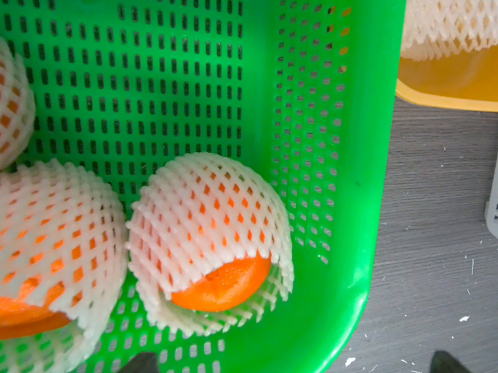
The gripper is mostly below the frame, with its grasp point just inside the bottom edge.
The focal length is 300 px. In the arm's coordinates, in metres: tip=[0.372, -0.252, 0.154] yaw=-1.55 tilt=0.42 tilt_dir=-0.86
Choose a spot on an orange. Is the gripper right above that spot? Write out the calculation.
Orange: pixel (225, 288)
Where the gripper would land: (246, 282)
Offset right in the image ≈ -0.011 m
Offset up in the image ≈ -0.001 m
Image right, in the arm's axes = (cos(yaw), sin(yaw)) = (cos(-1.55), sin(-1.55)) = (0.021, -1.000)
Image up, in the arm's axes = (-sin(yaw), cos(yaw)) = (1.000, 0.021)
Move = offset right × image right + offset up × image up = -0.011 × (0.021, -1.000) + (-0.001) × (1.000, 0.021) = (-0.001, 0.011) m
Goal = tip + move = (0.372, -0.252) + (-0.001, 0.011) = (0.371, -0.241) m
Length of the move = √((-0.001)² + 0.011²) = 0.011 m
Lined up (within 0.02 m)? 0.011 < 0.02, so yes
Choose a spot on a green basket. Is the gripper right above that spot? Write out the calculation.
Green basket: pixel (225, 47)
Where the gripper would land: (246, 282)
Offset right in the image ≈ 0.003 m
Offset up in the image ≈ 0.117 m
Image right, in the arm's axes = (cos(yaw), sin(yaw)) = (cos(-1.55), sin(-1.55)) = (0.021, -1.000)
Image up, in the arm's axes = (-sin(yaw), cos(yaw)) = (1.000, 0.021)
Move = offset right × image right + offset up × image up = 0.003 × (0.021, -1.000) + 0.117 × (1.000, 0.021) = (0.117, -0.001) m
Goal = tip + move = (0.372, -0.252) + (0.117, -0.001) = (0.489, -0.253) m
Length of the move = √(0.117² + (-0.001)²) = 0.117 m
Lined up (within 0.02 m)? 0.117 ≥ 0.02, so no
